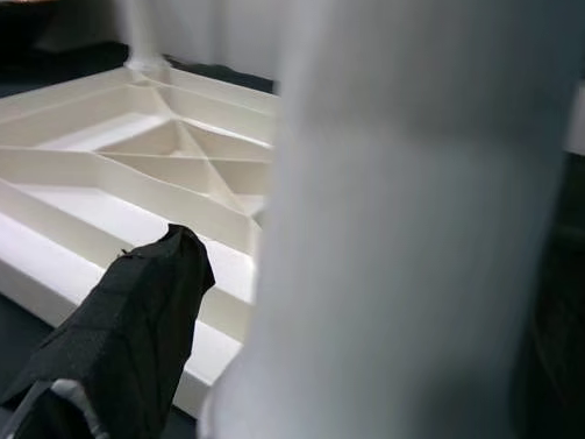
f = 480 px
Distance from camera to point (159, 58) minus distance to point (73, 277): what is it? Answer: Approximately 0.341 metres
What's the spatial distance between point (555, 333) and point (190, 284)? Answer: Approximately 0.066 metres
Estimate the distance from the camera to point (555, 333). Answer: Approximately 0.078 metres
I need the depth offset of point (159, 107) relative to point (190, 284), please. Answer: Approximately 0.455 metres
camera to point (50, 396) distance pls Answer: Approximately 0.058 metres
How far does the camera sit from point (29, 276)? Answer: Approximately 0.280 metres
